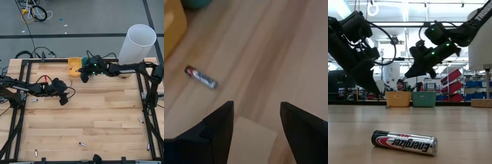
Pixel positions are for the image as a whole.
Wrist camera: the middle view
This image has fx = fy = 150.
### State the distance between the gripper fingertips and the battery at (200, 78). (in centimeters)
~9 centimetres

